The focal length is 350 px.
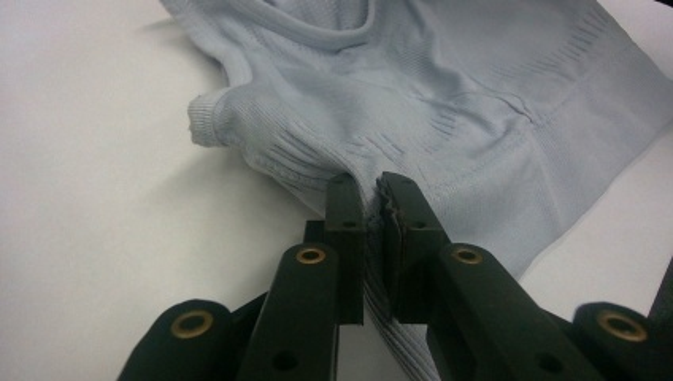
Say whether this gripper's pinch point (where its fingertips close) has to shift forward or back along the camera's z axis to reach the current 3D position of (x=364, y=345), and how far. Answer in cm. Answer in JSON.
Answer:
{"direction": "forward", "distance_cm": 2.8}

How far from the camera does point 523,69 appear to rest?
0.220 metres

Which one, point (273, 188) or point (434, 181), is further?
point (273, 188)

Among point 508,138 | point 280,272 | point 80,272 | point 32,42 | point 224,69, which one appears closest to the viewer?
point 280,272

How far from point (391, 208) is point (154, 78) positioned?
211 millimetres

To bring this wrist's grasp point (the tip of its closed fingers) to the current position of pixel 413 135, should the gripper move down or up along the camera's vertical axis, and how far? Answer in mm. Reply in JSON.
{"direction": "up", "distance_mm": 29}

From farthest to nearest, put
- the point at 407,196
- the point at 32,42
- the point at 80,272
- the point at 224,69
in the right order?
the point at 32,42, the point at 224,69, the point at 80,272, the point at 407,196

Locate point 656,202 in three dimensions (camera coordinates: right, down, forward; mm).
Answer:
(183, 6, 195)

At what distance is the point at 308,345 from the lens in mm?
51

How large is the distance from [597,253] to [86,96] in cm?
30.9

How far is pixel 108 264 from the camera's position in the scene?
0.507ft

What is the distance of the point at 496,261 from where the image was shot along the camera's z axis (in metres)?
0.071

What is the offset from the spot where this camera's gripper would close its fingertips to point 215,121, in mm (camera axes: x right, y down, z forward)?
(-55, -28, 16)

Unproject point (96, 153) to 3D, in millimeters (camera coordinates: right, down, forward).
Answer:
(-134, -21, 191)

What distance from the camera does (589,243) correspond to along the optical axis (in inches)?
6.98

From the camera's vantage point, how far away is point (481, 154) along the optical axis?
0.570 ft

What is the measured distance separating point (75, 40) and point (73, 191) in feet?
0.469

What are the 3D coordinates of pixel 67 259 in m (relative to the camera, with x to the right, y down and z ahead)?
(-0.122, 0.031, 0.155)

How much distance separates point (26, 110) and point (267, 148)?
18.7 centimetres

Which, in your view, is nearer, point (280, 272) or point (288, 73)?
point (280, 272)

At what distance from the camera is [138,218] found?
0.169m

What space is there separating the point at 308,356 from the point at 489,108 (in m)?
0.190

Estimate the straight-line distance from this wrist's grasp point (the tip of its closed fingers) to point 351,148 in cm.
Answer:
2.4

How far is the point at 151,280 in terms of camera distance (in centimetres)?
15.2

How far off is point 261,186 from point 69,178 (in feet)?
0.330

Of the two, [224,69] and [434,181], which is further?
[224,69]

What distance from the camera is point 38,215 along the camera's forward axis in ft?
0.547
